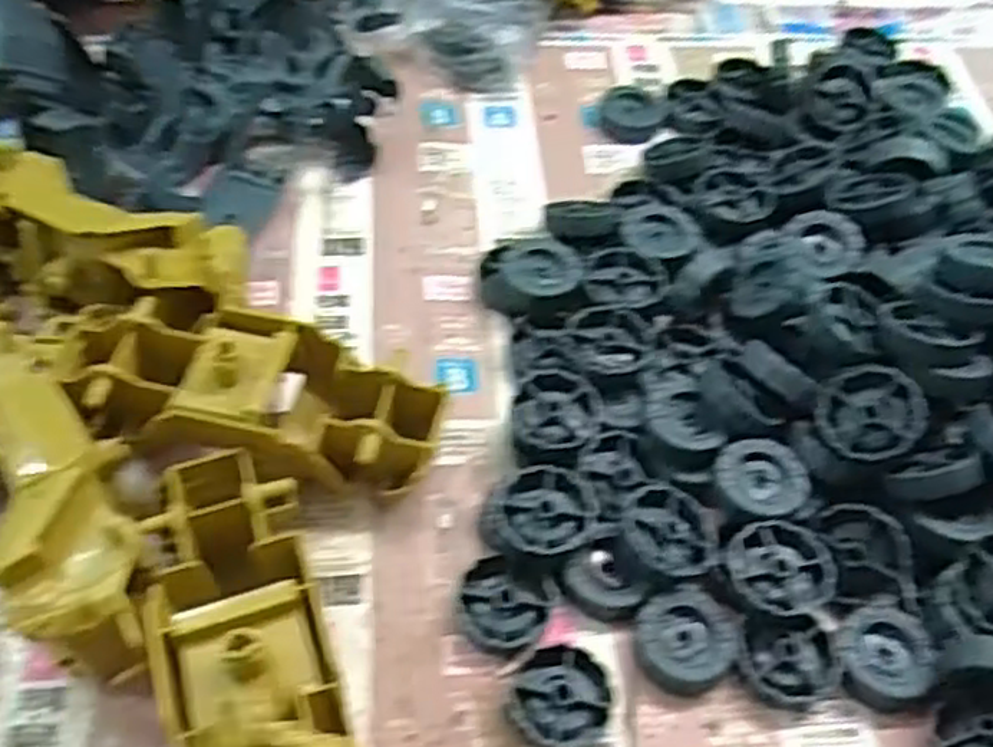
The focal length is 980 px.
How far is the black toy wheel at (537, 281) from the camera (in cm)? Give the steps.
Endpoints: (478, 276), (583, 276)
Real span ≈ 5.2 cm
Apparent span = 583 - 478 = 105 px
Depth = focal length × real span / apparent span = 980 × 5.2 / 105 = 48.5 cm
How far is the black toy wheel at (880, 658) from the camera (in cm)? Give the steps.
Endpoints: (886, 605), (886, 712)
Real span ≈ 4.2 cm
Apparent span = 712 - 605 = 107 px
Depth = focal length × real span / apparent span = 980 × 4.2 / 107 = 38.5 cm
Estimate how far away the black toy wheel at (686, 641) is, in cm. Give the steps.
Endpoints: (686, 585), (686, 696)
Real span ≈ 4.3 cm
Apparent span = 696 - 585 = 111 px
Depth = focal length × real span / apparent span = 980 × 4.3 / 111 = 38.0 cm
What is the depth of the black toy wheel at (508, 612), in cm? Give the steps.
Endpoints: (464, 573), (534, 643)
Real span ≈ 3.9 cm
Apparent span = √((534 - 464)² + (643 - 573)²) = 99 px
Depth = focal length × real span / apparent span = 980 × 3.9 / 99 = 38.6 cm
